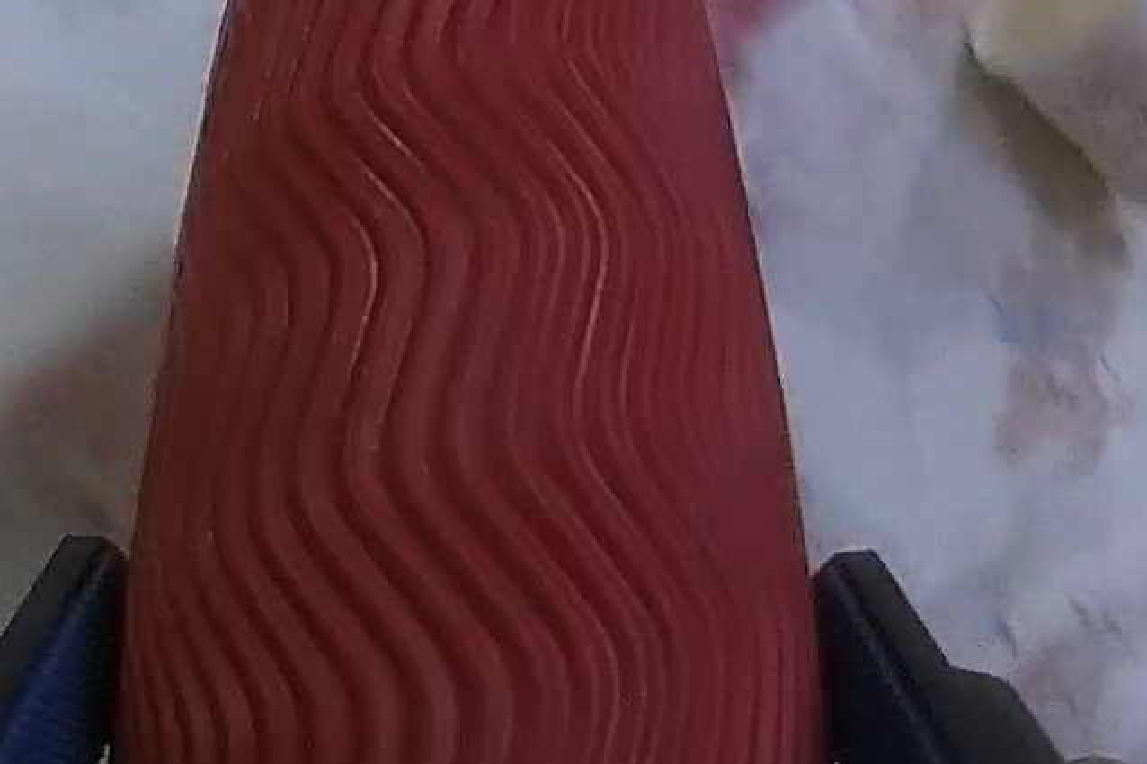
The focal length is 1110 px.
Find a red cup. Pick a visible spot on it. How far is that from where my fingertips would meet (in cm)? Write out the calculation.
Where the fingertips would meet: pixel (465, 565), depth ≈ 13.1 cm
Red cup: pixel (464, 734), depth ≈ 7.6 cm
Forward = object depth - fingertip depth = 7.6 - 13.1 = -5.5 cm
Right of the fingertips ≈ 0.0 cm
Down from the fingertips ≈ -0.1 cm
Distance = √(forward² + right² + down²) = √((-5.5)² + 0.0² + (-0.1)²) = 5.5 cm
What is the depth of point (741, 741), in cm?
8.1
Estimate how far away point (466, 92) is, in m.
0.10
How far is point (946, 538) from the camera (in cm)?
24.0
